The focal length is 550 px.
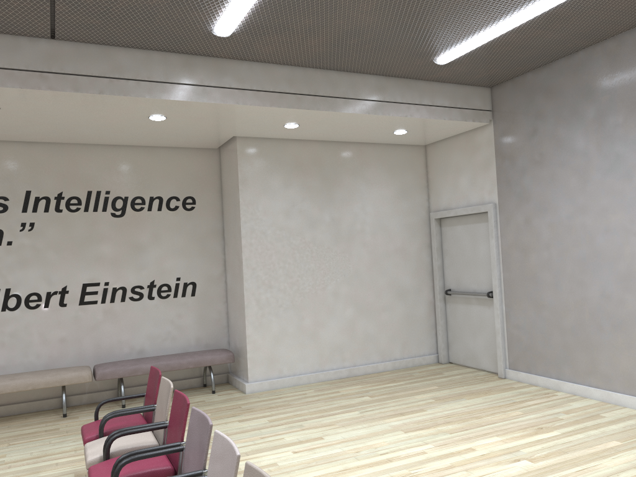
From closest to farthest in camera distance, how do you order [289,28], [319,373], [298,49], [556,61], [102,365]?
[289,28], [298,49], [556,61], [102,365], [319,373]

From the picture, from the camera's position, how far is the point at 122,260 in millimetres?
7682

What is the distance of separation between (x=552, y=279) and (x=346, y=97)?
337 cm

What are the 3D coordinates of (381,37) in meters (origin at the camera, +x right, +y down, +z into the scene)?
(0.65, -2.06, 5.63)

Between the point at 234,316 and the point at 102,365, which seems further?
the point at 234,316

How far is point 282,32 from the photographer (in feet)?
17.6

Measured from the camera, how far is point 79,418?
6.66m

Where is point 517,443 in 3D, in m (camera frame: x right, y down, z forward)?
(1.82, 1.87, 5.03)

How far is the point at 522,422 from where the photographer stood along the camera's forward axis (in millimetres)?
5627

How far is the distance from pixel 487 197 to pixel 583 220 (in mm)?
1587

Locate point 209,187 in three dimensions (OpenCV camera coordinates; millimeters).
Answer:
(-1627, -767, 8268)

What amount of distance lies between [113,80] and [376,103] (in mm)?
3062

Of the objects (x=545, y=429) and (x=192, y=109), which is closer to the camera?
(x=545, y=429)

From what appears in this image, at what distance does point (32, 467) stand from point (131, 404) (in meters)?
2.15

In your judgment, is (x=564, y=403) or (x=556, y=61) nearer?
(x=564, y=403)

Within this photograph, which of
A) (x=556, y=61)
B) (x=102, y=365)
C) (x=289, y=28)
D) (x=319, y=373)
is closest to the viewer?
(x=289, y=28)

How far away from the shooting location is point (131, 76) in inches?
219

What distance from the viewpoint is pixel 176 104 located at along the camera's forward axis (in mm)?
5867

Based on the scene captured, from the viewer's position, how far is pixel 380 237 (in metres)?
8.52

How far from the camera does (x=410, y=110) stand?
23.0ft

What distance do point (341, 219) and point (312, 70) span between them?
250 centimetres

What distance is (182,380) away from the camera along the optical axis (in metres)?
7.90

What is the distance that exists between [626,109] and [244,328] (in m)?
5.31
